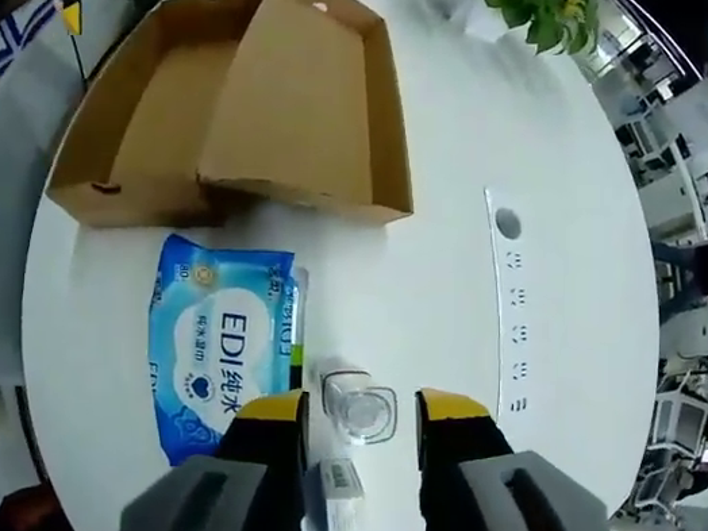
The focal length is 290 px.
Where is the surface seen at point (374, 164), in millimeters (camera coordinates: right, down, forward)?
(19, -96, 257)

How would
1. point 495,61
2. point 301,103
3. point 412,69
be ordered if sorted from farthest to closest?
1. point 495,61
2. point 412,69
3. point 301,103

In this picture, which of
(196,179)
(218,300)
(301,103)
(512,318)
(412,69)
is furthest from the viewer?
(412,69)

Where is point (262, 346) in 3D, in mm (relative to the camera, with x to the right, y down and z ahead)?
(-63, 56, 185)

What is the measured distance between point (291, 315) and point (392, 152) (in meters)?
0.167

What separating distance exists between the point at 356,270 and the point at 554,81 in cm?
68.5

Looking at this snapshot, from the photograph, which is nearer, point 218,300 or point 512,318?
point 218,300

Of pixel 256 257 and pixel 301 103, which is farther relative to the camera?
pixel 301 103

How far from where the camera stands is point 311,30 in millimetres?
237

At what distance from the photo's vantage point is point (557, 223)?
12.72 inches

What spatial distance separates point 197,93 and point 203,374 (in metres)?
0.298

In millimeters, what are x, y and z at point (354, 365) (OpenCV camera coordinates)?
(0, 85, 231)

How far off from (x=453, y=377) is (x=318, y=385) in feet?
0.419

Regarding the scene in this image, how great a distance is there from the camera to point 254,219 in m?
0.239

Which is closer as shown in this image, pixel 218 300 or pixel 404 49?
pixel 218 300

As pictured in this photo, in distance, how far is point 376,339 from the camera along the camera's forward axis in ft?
0.785

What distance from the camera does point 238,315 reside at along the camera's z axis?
0.185 meters

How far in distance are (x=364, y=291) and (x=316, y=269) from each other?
1.77 inches

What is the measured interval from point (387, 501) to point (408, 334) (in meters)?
0.175

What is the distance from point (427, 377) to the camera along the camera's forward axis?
0.791ft

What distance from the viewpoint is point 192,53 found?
260 mm

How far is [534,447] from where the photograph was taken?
9.72 inches

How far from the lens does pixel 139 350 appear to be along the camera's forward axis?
0.192m
